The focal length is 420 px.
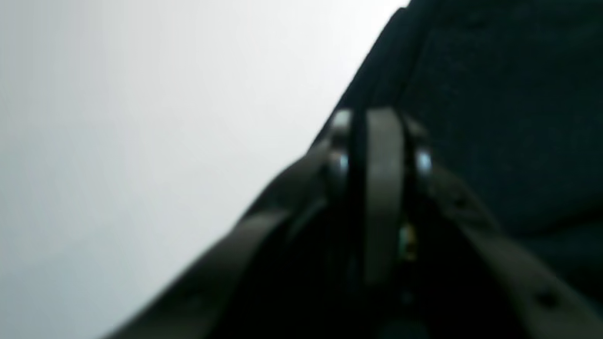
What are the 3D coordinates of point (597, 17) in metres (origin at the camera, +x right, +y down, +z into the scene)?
(0.113, -0.058, 0.143)

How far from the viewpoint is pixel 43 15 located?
6.73 inches

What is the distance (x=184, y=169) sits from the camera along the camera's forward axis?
15.3 cm

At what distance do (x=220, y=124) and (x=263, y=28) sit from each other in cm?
3.9

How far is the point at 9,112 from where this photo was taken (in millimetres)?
167

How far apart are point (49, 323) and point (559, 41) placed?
20.5 centimetres

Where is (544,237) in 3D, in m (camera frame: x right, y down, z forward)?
(0.083, 0.023, 0.132)

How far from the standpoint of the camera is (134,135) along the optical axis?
0.518 ft

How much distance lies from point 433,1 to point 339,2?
35mm

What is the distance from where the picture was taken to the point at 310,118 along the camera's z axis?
149 mm

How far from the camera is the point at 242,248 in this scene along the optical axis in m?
0.075

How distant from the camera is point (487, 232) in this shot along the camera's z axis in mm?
77

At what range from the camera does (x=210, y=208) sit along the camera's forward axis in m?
0.150

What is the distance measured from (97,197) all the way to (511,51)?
0.515 feet

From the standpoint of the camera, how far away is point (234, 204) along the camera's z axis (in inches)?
5.84

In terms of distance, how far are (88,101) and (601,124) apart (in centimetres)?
18.6

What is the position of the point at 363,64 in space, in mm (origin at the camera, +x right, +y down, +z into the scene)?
(23, -38, 149)

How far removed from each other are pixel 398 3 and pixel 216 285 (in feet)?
0.411
